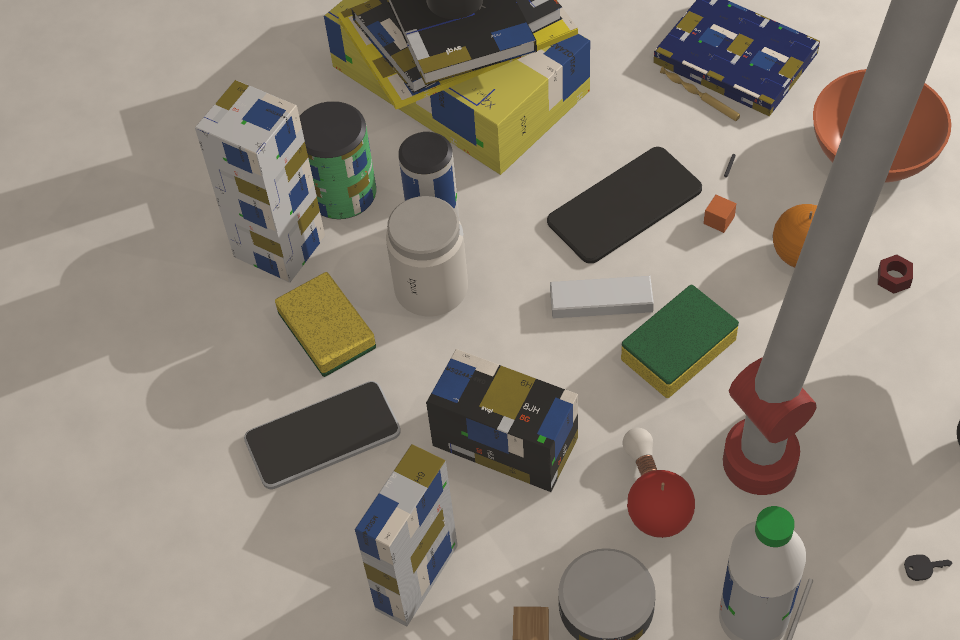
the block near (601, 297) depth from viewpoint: 1.60 metres.
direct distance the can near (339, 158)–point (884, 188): 0.57 metres.
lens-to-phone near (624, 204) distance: 1.67 metres.
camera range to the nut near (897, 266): 1.61 metres.
